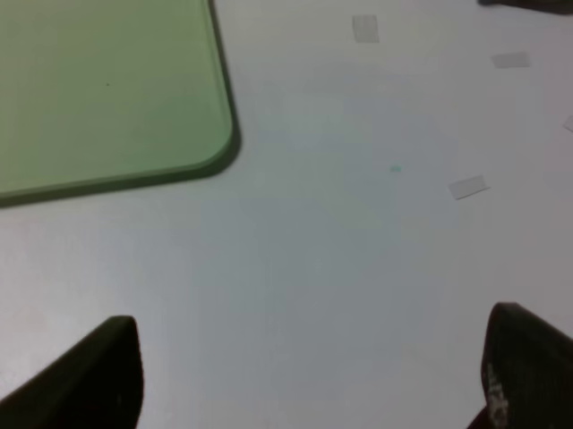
If you want to line up with the green tray at [106, 89], is it a left or a right move?
Answer:
left
wrist cam: the green tray at [106, 89] above or below the jaws' center line, how far
Report lengths in mm.
Answer:
17 millimeters up
Robot self-check: advance 100 millimeters in gripper direction; still short of the green tray at [106, 89]?
Answer:
yes
